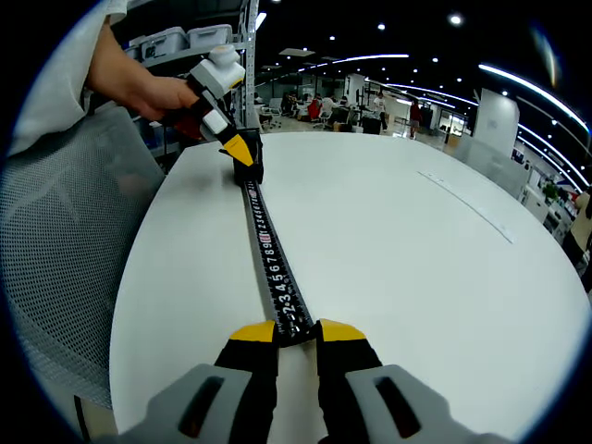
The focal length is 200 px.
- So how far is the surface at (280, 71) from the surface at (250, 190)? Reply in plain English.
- I'd say 661.4 cm.
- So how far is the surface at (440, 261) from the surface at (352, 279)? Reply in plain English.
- I'd say 11.5 cm.
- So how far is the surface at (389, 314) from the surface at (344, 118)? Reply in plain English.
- I'd say 520.3 cm.
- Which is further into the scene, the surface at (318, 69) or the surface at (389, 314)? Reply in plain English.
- The surface at (318, 69) is farther.
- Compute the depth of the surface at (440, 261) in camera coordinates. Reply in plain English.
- It's 17.8 cm away.
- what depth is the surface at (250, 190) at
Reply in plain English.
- Maybe 26.2 cm.
